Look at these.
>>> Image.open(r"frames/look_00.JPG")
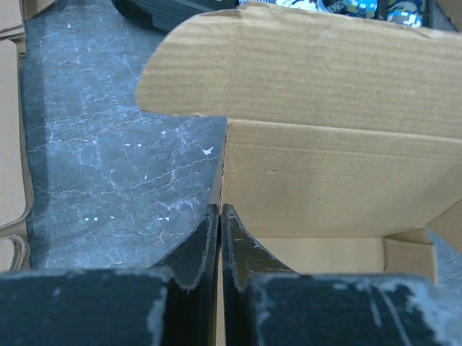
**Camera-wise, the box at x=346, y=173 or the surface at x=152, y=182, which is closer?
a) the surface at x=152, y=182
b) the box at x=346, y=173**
b

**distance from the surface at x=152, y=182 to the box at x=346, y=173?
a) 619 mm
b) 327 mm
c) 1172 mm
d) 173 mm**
d

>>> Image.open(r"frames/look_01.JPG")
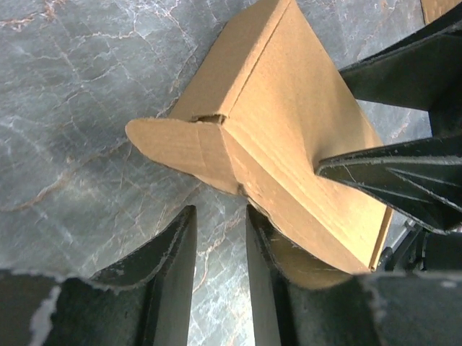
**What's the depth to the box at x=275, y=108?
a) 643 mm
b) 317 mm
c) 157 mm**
c

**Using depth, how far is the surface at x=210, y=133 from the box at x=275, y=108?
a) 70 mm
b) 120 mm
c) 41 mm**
c

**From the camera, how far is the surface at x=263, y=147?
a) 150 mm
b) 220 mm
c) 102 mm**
a

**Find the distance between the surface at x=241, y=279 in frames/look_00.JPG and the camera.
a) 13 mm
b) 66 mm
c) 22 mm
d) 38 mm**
b

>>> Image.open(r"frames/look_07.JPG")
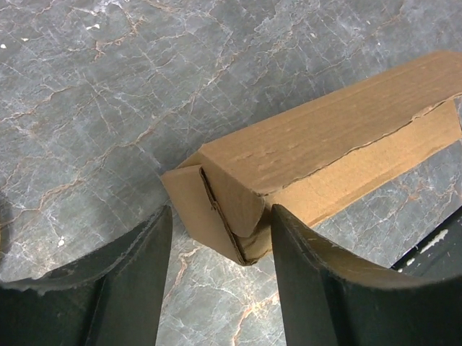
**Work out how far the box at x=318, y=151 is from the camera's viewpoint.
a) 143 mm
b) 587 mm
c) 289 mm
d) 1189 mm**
a

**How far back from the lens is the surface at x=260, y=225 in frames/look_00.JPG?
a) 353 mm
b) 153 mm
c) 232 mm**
c

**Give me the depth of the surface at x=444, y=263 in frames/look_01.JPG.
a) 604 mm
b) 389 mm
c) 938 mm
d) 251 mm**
b

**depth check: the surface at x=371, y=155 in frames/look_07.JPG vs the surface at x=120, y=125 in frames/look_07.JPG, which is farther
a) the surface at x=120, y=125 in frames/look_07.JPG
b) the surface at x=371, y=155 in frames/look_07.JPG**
a

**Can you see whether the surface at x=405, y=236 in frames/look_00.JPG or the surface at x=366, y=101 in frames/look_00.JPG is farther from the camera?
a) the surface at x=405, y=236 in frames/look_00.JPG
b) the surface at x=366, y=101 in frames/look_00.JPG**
a

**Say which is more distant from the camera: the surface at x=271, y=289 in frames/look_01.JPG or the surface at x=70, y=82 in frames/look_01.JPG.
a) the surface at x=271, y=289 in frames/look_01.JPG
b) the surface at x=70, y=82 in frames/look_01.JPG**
b

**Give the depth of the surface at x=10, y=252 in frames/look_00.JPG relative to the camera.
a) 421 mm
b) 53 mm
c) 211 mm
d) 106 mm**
c

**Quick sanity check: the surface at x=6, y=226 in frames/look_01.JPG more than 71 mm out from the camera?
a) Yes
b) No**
a

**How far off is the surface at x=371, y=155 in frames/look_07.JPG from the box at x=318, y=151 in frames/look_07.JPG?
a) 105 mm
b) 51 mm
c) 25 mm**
b

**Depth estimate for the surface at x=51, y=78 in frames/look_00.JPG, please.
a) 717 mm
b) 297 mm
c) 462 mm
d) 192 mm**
b

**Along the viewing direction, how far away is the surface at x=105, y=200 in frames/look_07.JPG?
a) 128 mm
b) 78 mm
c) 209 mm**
c

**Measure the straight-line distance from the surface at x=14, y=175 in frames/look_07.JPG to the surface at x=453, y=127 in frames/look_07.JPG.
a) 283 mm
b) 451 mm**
a

